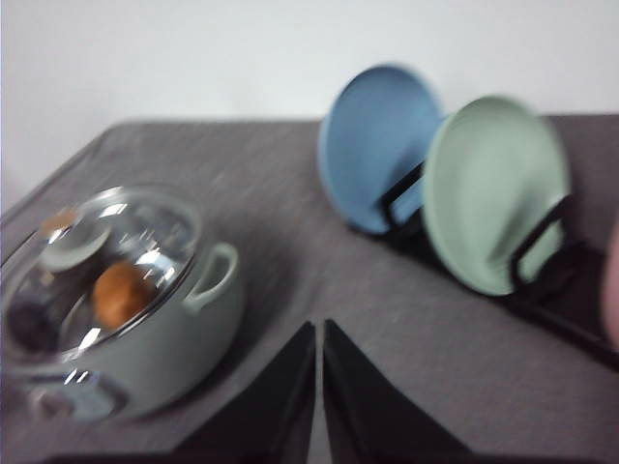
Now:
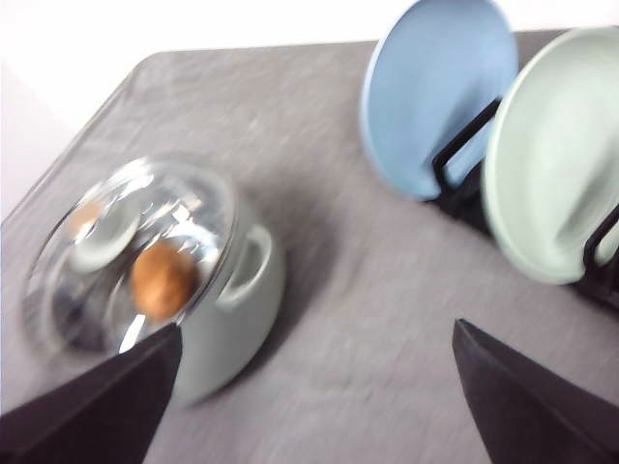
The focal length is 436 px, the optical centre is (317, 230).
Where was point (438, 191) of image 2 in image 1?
[387, 228]
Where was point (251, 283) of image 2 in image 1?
[218, 286]
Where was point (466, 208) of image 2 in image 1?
[411, 242]
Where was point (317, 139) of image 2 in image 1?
[278, 191]
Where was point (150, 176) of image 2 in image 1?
[123, 204]
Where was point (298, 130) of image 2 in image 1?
[261, 183]
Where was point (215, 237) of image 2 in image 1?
[178, 265]
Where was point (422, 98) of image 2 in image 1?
[372, 147]
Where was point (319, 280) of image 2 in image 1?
[278, 307]
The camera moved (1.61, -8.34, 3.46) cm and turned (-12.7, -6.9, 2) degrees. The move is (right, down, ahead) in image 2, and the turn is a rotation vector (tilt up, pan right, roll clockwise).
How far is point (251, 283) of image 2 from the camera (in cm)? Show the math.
In image 1: (218, 286)
Lens distortion: small
Corrected for the turn = (218, 286) rotated by (12.7, 6.9, -2) degrees = (273, 191)
Parallax in y = 191 − 283 = -92 px
Pixels from centre = 191 − 230 = -39 px
Depth = (focal length × move down − pixels from centre × move ahead) ÷ parallax = (436 × (-8.34) − (-39) × 3.46) ÷ (-92) = (-3636.24 − (-134.94)) ÷ (-92) = -3501.3 ÷ (-92) = 38.1 cm
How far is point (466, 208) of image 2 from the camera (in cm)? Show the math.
In image 1: (411, 242)
Lens distortion: small
Corrected for the turn = (411, 242) rotated by (12.7, 6.9, -2) degrees = (469, 138)
Parallax in y = 138 − 208 = -70 px
Pixels from centre = 138 − 230 = -92 px
Depth = (focal length × move down − pixels from centre × move ahead) ÷ parallax = (436 × (-8.34) − (-92) × 3.46) ÷ (-70) = (-3636.24 − (-318.32)) ÷ (-70) = -3317.92 ÷ (-70) = 47.4 cm
